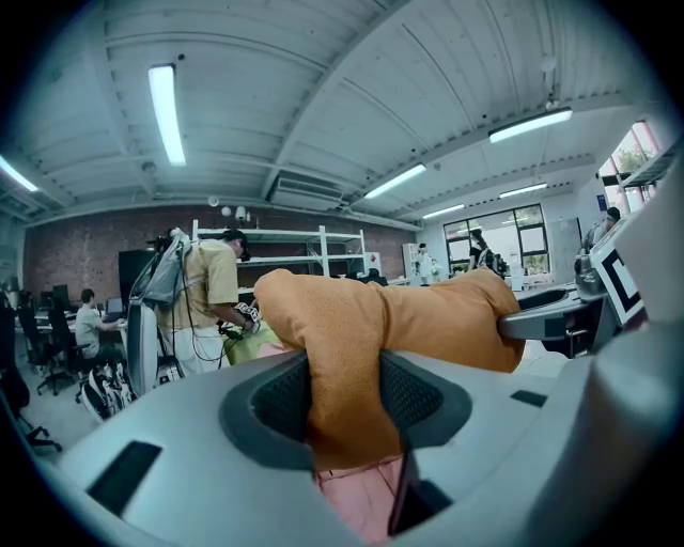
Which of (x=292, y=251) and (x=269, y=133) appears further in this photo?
(x=292, y=251)

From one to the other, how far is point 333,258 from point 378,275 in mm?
1076

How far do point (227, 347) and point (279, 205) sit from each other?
2653mm

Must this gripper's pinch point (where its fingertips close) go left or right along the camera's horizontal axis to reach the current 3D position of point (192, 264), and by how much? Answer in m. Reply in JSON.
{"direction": "left", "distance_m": 0.757}

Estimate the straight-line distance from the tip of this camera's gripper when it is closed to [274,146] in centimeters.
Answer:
250.5

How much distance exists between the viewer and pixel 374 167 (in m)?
2.471

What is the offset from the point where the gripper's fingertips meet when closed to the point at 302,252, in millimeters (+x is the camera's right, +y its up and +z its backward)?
(-798, 413, -2979)

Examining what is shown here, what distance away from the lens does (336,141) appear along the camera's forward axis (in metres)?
1.816

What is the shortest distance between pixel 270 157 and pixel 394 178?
6.207 feet

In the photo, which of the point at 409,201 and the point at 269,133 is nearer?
the point at 269,133

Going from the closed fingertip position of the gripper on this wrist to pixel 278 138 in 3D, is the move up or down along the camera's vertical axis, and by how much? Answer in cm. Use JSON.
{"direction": "up", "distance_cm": 170.1}

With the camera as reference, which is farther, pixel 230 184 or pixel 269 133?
pixel 230 184

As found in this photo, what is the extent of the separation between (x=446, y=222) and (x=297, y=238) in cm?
501.3

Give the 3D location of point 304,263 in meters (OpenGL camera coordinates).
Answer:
(-0.765, 0.150, -3.083)

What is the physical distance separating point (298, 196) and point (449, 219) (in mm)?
4988

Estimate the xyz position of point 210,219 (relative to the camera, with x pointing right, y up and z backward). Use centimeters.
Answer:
(-218.7, 84.7, -214.3)

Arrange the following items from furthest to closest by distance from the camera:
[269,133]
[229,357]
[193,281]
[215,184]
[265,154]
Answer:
1. [215,184]
2. [265,154]
3. [269,133]
4. [229,357]
5. [193,281]

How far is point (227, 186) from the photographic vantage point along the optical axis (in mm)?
2256

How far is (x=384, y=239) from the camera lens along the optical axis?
15.526 ft

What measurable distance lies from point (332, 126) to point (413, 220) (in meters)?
4.456

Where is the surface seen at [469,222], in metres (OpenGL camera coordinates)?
(4.273, 1.640, -4.544)

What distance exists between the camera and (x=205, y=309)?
65.9 cm

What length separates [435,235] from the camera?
5151 mm

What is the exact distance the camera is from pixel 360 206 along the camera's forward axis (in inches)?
163.27

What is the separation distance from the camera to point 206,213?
6.921 ft

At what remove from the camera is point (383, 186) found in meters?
2.497

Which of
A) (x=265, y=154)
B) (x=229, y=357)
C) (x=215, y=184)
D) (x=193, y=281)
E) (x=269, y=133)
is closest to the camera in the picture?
(x=193, y=281)
